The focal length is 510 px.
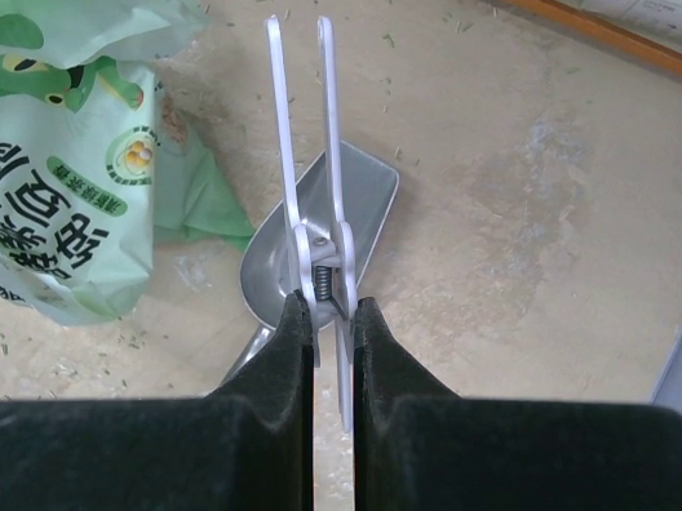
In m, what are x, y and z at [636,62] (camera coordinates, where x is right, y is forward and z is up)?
(0.215, 0.365, 0.141)

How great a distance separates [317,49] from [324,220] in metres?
0.130

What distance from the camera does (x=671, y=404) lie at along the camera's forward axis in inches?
14.65

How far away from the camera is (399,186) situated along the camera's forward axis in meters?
0.382

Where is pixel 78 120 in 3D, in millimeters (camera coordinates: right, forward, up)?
(-148, 283, 76)

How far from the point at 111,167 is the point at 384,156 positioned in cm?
19.2

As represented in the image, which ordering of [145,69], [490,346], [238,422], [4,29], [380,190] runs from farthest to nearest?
[490,346]
[380,190]
[145,69]
[4,29]
[238,422]

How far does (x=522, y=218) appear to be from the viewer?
1.233ft

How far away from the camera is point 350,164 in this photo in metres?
0.356

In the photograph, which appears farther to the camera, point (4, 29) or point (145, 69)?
point (145, 69)

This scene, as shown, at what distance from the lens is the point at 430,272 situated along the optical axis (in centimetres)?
38.2

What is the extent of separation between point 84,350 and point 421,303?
27.0 cm

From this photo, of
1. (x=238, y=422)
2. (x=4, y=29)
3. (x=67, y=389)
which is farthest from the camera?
(x=67, y=389)

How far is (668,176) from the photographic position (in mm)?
367

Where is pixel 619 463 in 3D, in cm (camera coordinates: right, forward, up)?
(1.8, 3.2, -1.3)

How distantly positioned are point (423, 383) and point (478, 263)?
0.309 m

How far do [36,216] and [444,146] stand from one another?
0.885 feet

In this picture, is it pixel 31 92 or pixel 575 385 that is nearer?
pixel 31 92

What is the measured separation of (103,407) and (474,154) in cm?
37.1

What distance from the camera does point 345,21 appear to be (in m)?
0.380

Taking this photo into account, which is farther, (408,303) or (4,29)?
(408,303)

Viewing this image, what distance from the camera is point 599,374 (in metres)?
0.376

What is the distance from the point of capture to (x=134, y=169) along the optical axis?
27.9cm
